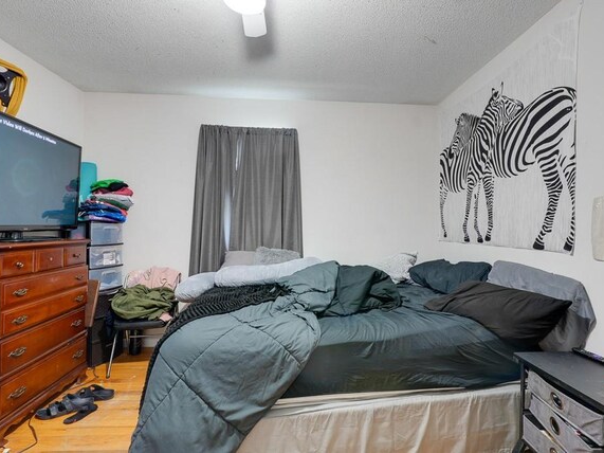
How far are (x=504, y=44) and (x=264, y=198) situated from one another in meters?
2.36

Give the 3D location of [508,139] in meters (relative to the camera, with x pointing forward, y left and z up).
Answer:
(2.10, -1.50, 0.63)

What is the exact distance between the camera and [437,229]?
3170 mm

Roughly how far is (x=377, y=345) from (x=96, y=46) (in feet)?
9.33

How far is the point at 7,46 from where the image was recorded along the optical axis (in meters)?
2.31

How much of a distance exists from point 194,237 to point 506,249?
2.75m

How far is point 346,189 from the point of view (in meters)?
3.24

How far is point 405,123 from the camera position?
10.7 feet

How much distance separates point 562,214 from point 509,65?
120 centimetres

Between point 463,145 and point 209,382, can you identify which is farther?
point 463,145

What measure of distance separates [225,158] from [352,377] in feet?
7.99

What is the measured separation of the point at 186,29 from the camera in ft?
6.79

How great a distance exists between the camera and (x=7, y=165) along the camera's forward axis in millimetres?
1903

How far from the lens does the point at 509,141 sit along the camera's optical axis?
82.3 inches

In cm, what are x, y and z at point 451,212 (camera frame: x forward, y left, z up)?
(289, -148, 14)

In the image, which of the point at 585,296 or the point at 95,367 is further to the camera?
the point at 95,367

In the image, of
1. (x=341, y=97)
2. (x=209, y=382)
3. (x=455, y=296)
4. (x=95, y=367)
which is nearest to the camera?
(x=209, y=382)

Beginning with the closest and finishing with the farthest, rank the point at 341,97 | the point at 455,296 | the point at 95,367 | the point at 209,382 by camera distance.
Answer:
the point at 209,382, the point at 455,296, the point at 95,367, the point at 341,97

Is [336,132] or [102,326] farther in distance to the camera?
[336,132]

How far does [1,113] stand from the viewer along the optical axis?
1830mm

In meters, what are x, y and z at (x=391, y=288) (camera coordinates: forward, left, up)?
(1.95, -0.60, -0.41)

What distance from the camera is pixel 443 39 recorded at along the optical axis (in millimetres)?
2090

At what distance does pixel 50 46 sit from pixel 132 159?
1.06 metres
